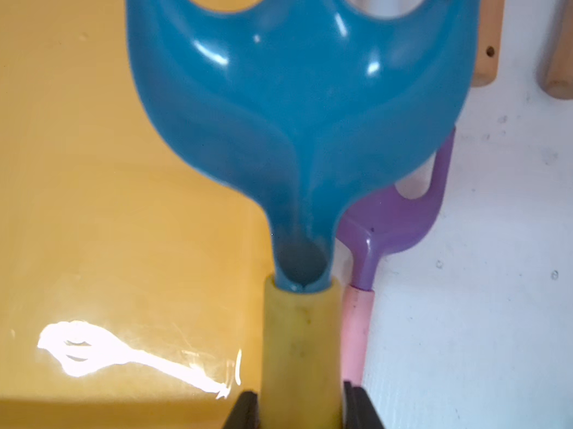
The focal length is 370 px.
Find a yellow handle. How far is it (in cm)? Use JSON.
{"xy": [299, 404], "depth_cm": 7.6}
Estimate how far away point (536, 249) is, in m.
0.24
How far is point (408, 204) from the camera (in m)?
0.21
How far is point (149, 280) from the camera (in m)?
0.22
